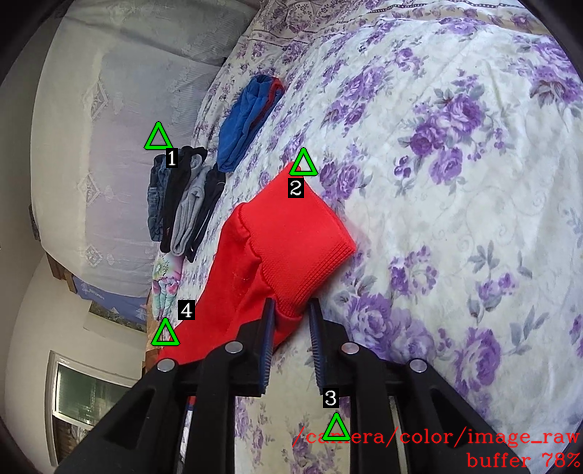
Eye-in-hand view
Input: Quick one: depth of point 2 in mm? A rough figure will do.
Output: about 177mm
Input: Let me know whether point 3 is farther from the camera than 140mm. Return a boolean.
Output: false
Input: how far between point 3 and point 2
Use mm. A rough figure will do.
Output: about 185mm
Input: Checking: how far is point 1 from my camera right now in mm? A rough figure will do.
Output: about 675mm
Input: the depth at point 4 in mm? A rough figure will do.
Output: about 879mm
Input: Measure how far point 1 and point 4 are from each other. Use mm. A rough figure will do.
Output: about 857mm
